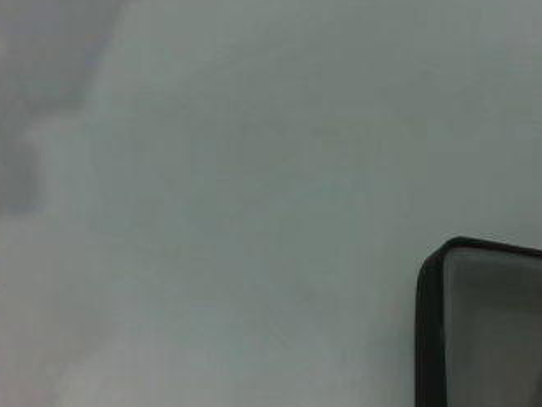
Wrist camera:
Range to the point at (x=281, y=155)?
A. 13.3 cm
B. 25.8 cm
B.

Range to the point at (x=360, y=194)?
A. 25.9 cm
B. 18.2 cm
A.

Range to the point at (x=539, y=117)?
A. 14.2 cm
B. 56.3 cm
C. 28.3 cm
C.

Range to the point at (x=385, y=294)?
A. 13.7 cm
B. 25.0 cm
B.

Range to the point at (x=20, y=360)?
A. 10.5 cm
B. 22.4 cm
B.

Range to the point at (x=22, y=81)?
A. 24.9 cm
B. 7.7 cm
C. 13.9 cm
A.

